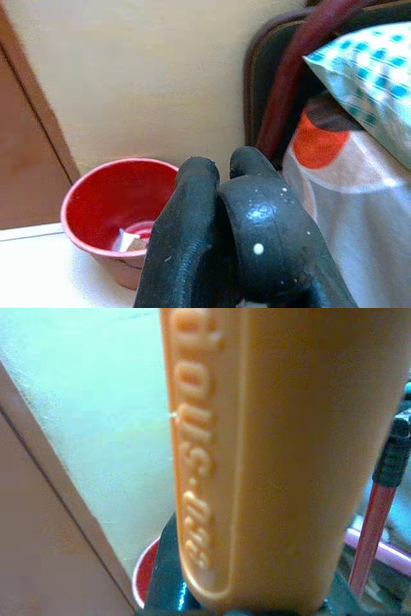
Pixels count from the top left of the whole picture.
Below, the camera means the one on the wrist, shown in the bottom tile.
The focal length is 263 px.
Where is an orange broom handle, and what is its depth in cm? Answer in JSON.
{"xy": [256, 455], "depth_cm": 5.4}
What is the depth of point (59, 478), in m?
0.50
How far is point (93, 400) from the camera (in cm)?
48.3
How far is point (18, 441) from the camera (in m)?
0.43
